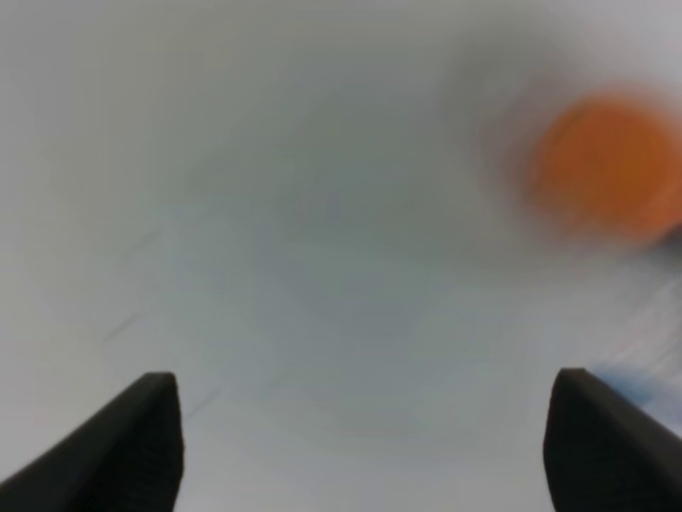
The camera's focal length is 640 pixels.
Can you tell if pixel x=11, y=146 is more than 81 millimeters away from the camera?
yep

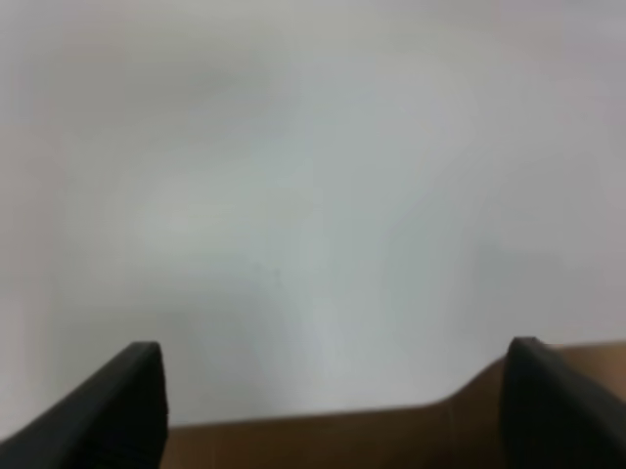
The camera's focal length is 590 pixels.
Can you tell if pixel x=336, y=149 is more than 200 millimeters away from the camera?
yep

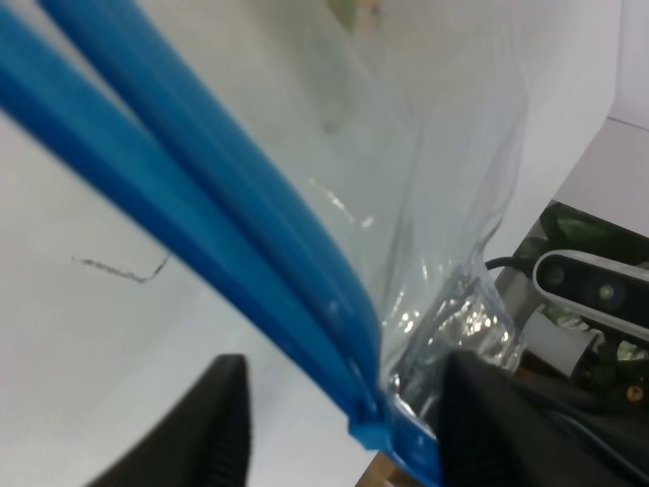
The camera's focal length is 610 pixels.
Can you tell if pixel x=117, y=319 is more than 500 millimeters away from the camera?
nope

